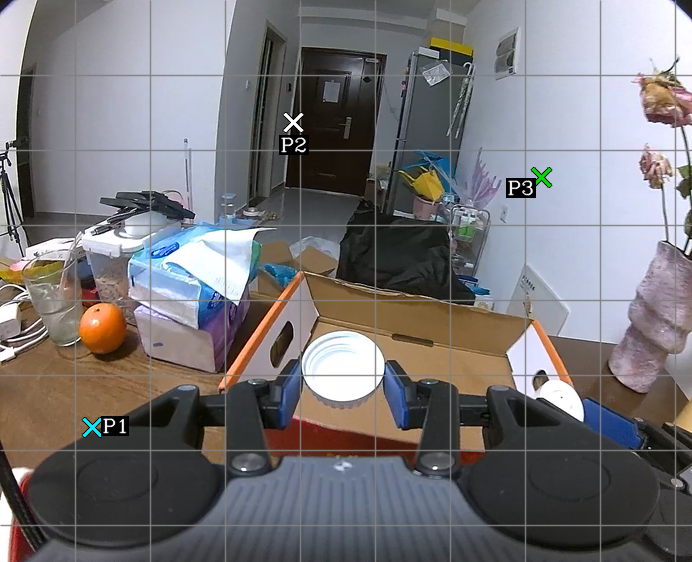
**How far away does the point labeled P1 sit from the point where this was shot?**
Approx. 22.6 centimeters

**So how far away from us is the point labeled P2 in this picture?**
Approx. 410.6 centimeters

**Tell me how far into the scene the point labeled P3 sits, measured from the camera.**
Approx. 122.2 centimeters

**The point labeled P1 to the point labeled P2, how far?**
Approx. 462.3 centimeters

